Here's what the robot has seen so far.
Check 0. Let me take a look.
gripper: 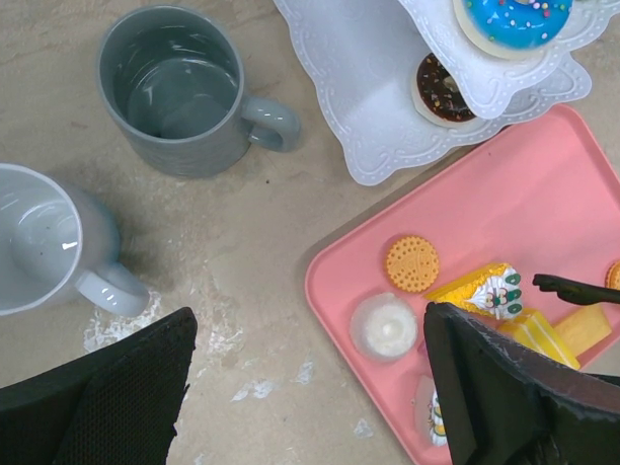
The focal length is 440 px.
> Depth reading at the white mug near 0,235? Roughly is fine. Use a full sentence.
The white mug near 0,235 has a depth from the camera of 317 mm.
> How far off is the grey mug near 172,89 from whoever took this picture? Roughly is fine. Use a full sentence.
The grey mug near 172,89 lies at roughly 353 mm from the camera.
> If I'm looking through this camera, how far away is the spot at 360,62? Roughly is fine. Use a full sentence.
The photo places the spot at 360,62 at a depth of 377 mm.
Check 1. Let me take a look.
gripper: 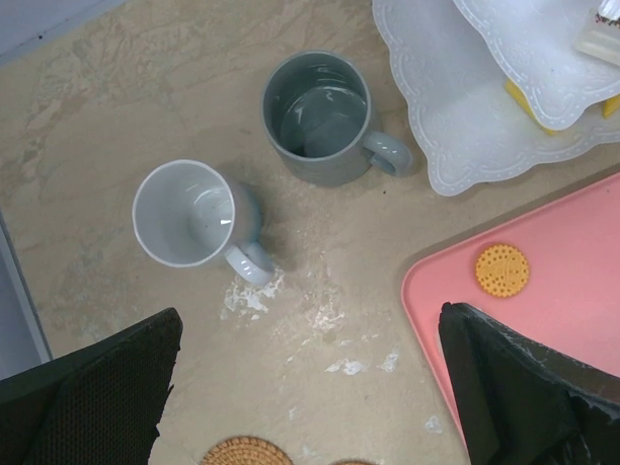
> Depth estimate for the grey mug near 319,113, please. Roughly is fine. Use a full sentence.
Seen from the camera, the grey mug near 319,113 lies at a depth of 416 mm.
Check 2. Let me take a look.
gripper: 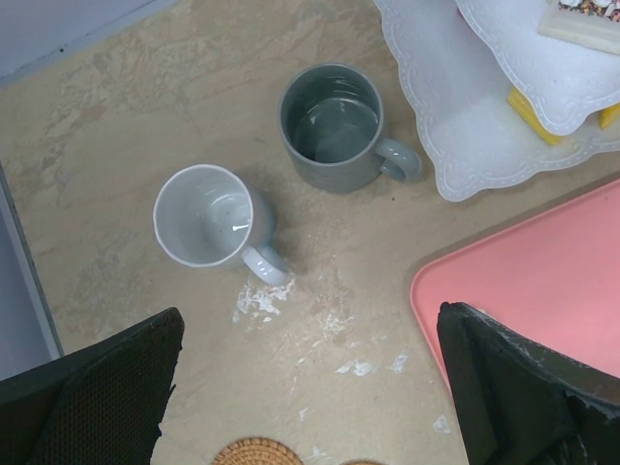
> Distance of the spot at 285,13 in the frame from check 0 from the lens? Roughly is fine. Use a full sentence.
Along the camera's viewing axis, the spot at 285,13 in the frame from check 0 is 362 mm out.
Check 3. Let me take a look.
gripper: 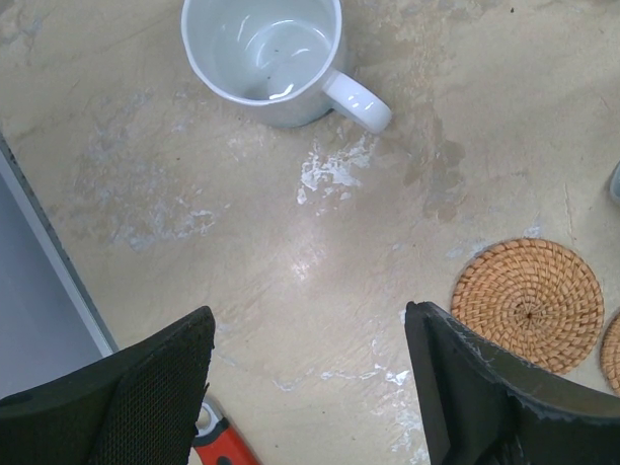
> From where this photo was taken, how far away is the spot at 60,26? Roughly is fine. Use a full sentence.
The spot at 60,26 sits 347 mm from the camera.
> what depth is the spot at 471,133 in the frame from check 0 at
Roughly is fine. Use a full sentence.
The spot at 471,133 in the frame from check 0 lies at roughly 369 mm from the camera.
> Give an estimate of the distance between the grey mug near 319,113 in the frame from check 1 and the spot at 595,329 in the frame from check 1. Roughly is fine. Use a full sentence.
Between the grey mug near 319,113 in the frame from check 1 and the spot at 595,329 in the frame from check 1, the distance is 320 mm.
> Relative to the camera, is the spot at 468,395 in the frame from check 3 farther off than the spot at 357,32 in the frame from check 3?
Nope
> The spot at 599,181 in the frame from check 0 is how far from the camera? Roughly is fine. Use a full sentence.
The photo places the spot at 599,181 in the frame from check 0 at a depth of 398 mm.
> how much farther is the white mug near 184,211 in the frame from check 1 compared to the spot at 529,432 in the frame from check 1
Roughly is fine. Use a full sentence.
Relative to the spot at 529,432 in the frame from check 1, the white mug near 184,211 in the frame from check 1 is further back by 345 mm.
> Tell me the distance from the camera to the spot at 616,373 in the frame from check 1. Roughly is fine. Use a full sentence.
The z-distance from the camera to the spot at 616,373 in the frame from check 1 is 364 mm.
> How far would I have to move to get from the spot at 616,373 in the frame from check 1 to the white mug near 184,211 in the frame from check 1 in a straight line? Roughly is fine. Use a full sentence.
The vector from the spot at 616,373 in the frame from check 1 to the white mug near 184,211 in the frame from check 1 has a length of 424 mm.
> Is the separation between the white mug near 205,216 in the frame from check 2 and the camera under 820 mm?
Yep
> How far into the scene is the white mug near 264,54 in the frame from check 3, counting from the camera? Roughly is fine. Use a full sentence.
From where the picture was taken, the white mug near 264,54 in the frame from check 3 is about 320 mm away.
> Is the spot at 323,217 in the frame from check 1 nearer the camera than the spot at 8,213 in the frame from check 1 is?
Yep
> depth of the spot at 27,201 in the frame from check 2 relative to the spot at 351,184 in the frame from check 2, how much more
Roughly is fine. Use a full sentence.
The front-to-back separation from the spot at 351,184 in the frame from check 2 back to the spot at 27,201 in the frame from check 2 is 88 mm.
